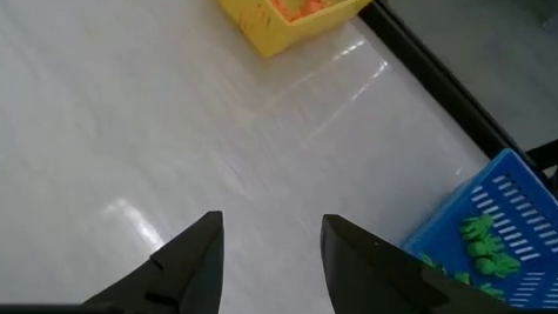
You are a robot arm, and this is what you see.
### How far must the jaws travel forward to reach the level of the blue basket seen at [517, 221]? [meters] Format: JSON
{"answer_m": 0.19}

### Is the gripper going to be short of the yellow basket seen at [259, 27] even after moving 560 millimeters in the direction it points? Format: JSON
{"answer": false}

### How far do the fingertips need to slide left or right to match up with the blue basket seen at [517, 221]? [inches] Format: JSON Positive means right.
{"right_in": 9}

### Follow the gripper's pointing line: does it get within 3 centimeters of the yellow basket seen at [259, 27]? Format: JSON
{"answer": false}

